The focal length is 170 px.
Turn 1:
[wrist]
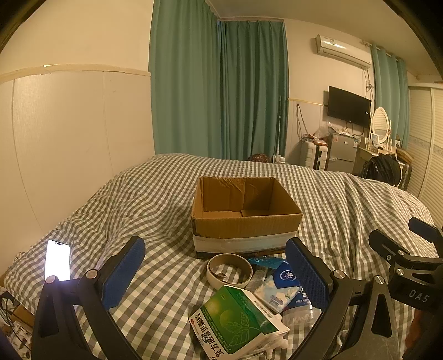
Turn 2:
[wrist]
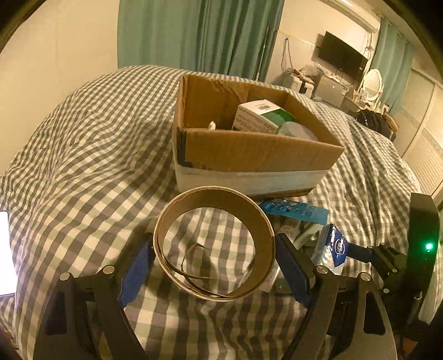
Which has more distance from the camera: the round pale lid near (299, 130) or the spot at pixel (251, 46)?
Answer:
the spot at pixel (251, 46)
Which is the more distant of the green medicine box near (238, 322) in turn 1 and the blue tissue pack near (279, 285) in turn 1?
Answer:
the blue tissue pack
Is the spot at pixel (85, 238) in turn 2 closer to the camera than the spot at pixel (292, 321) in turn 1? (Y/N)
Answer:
Y
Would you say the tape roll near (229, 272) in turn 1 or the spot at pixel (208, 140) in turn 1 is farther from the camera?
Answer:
the spot at pixel (208, 140) in turn 1
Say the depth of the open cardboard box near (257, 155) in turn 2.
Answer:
154mm
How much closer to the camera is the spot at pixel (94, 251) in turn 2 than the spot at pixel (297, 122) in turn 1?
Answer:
1840mm
